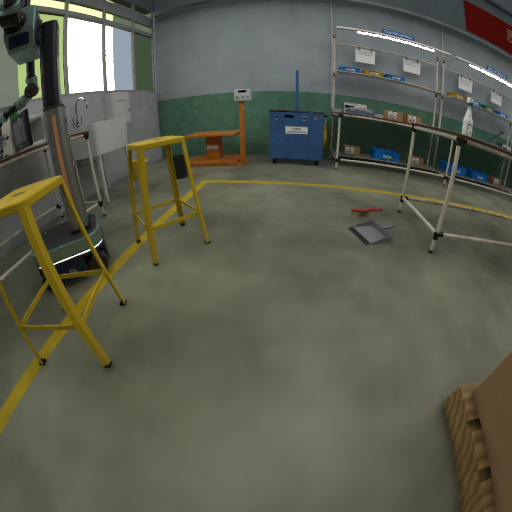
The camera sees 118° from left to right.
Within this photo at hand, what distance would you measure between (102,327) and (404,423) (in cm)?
122.2

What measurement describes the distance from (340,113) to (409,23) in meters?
2.41

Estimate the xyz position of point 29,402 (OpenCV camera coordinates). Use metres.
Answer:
(-0.872, 0.564, 0.553)

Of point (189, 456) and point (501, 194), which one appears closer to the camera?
point (189, 456)

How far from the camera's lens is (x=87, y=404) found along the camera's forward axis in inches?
24.36

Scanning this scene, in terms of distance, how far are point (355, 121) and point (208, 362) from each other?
4.03 m

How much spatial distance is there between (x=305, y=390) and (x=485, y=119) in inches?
211.56

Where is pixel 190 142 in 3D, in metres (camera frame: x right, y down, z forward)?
(-1.162, -2.014, 4.013)

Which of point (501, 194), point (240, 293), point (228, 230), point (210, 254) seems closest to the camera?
point (240, 293)

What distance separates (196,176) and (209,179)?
261mm

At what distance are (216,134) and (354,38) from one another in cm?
273.3

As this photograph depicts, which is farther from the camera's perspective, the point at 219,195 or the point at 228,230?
the point at 219,195

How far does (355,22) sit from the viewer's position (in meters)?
2.44

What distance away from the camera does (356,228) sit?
1.66 metres

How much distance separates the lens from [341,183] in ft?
8.50

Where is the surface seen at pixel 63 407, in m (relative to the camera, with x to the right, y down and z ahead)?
(-0.687, 0.540, 0.584)

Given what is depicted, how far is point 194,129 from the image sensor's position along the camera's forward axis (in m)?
3.87

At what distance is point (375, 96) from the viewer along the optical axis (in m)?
3.09

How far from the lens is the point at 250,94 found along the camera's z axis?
267.3 centimetres

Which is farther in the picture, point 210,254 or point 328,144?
point 328,144

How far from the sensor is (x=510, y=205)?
256.4cm

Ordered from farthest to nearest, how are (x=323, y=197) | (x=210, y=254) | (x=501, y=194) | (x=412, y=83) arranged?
(x=501, y=194)
(x=412, y=83)
(x=323, y=197)
(x=210, y=254)

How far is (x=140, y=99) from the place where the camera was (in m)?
3.16
